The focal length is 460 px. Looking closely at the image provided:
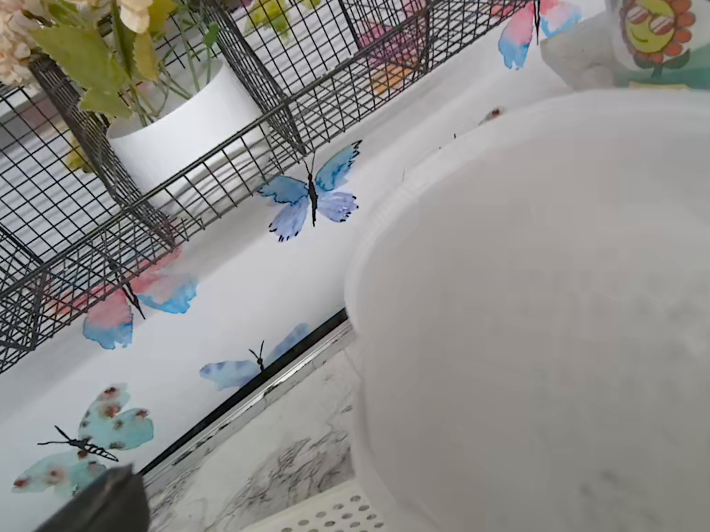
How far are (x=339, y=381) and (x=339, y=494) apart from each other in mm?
177

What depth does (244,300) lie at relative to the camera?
55.5 centimetres

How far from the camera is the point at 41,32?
21.5 centimetres

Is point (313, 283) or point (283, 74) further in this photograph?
point (313, 283)

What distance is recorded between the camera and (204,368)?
573mm

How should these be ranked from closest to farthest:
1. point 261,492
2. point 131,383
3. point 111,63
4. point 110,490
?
point 110,490
point 111,63
point 261,492
point 131,383

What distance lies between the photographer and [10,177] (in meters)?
0.373

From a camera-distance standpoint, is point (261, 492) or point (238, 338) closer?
point (261, 492)

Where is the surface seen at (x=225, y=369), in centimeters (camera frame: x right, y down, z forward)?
(-16.0, 11.9, 58.5)

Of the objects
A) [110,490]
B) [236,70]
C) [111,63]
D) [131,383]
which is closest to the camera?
[110,490]

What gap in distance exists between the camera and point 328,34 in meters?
0.429

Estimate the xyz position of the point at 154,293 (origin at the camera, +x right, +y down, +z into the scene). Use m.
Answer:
(-0.214, 0.026, 0.502)

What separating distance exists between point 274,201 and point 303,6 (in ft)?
0.623

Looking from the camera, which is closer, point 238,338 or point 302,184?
point 302,184

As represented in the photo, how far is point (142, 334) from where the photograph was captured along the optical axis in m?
0.517

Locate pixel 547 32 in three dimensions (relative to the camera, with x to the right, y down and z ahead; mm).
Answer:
(233, -265, 543)

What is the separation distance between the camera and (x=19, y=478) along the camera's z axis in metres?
0.525

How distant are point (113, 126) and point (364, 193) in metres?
0.318

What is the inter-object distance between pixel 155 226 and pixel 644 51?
0.974 feet

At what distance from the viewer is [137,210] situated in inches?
10.57

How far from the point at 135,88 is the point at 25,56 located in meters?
0.087

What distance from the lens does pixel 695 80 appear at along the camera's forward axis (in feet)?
0.778

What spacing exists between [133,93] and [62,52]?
4.3cm
